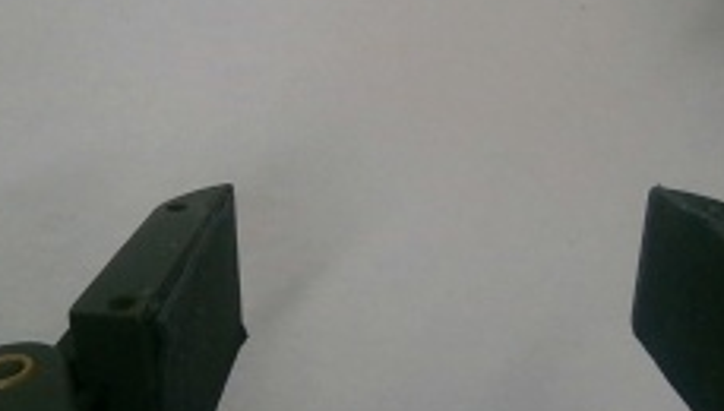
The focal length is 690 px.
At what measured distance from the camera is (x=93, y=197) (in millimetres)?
149

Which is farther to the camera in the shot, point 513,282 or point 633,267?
point 633,267

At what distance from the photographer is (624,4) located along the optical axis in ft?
0.854

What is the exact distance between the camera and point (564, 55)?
23.3 cm

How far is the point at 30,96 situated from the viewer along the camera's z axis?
5.99 inches

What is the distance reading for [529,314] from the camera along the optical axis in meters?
0.184

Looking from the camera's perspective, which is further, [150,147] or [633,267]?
[633,267]

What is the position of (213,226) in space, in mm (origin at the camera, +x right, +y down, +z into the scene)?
(-20, 3, 93)

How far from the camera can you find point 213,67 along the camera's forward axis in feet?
0.572

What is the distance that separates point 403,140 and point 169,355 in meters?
0.126

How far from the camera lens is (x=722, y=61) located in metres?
0.272

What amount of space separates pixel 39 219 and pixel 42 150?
1.6 centimetres

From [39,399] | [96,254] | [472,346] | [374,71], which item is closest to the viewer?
[39,399]

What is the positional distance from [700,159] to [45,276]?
21.3 cm

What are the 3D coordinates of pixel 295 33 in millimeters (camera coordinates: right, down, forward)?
(-18, -47, 190)

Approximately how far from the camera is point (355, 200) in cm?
17.6

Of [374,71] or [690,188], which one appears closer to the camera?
[374,71]

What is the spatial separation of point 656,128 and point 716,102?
40 mm

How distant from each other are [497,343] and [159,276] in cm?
11.8

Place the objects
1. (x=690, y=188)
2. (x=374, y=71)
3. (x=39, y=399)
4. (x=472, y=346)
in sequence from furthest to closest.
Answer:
(x=690, y=188) → (x=374, y=71) → (x=472, y=346) → (x=39, y=399)

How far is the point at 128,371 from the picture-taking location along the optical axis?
0.071 m

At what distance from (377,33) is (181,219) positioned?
125 millimetres

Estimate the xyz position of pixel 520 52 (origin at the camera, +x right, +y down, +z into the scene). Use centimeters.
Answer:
(5.2, -5.0, 22.5)
